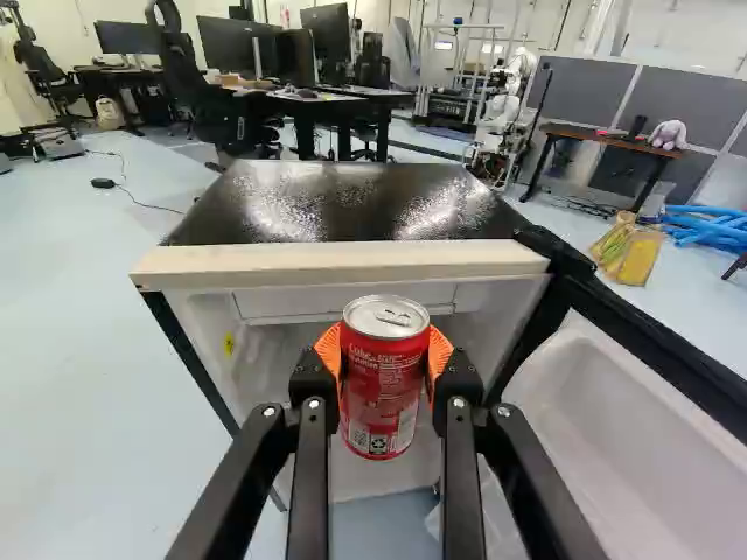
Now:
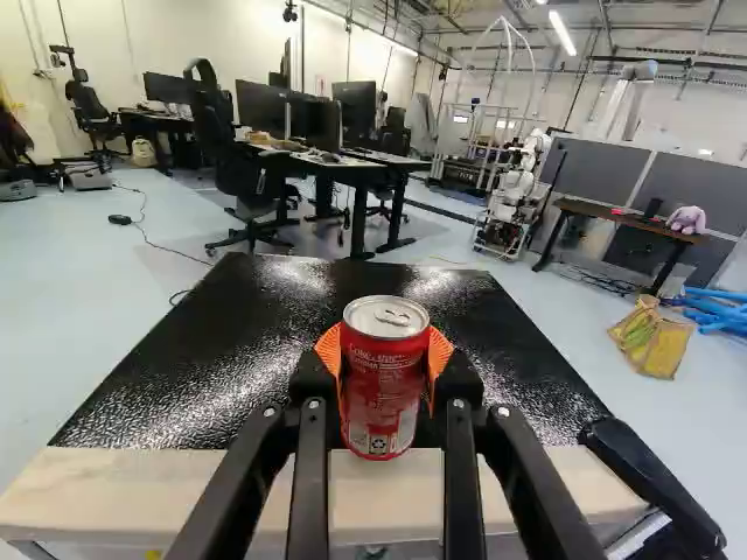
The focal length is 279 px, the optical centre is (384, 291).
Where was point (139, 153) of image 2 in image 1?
[105, 114]
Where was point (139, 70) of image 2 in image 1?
[89, 20]
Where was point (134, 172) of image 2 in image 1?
[104, 135]
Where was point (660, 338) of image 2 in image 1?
[632, 249]
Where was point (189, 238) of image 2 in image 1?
[177, 195]
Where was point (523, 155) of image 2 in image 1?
[507, 77]
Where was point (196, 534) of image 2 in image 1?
on the gripper
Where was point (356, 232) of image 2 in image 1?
hidden
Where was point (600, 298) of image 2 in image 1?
[584, 221]
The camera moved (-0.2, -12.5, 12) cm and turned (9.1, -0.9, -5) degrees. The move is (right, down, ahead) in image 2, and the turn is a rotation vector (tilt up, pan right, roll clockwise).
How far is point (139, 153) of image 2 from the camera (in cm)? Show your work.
In image 1: (105, 114)
Lens distortion: too large to triangulate
Depth ~ 412.4 cm
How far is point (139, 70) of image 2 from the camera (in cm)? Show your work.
In image 1: (89, 20)
Lens distortion: too large to triangulate
Depth ~ 400.0 cm
